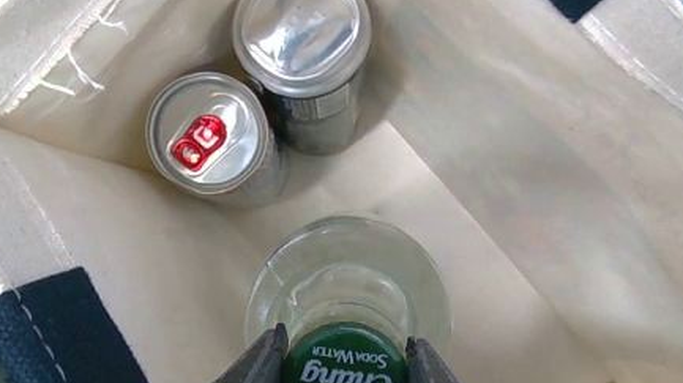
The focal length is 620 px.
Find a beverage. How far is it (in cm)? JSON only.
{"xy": [303, 19], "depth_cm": 24.7}
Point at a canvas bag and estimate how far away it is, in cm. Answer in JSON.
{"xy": [668, 287], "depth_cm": 27.2}
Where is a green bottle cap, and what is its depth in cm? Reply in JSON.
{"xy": [344, 372], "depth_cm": 11.4}
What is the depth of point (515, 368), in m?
0.413
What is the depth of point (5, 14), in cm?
13.8
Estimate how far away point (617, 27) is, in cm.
16.4
